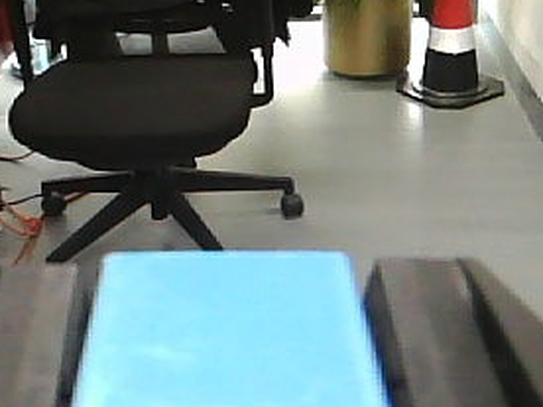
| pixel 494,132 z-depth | 2.58 m |
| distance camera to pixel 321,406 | 0.09 m |
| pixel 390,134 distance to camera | 2.60 m |
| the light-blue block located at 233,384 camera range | 0.09 m |
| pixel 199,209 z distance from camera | 2.32 m |
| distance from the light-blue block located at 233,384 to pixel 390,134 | 2.54 m |
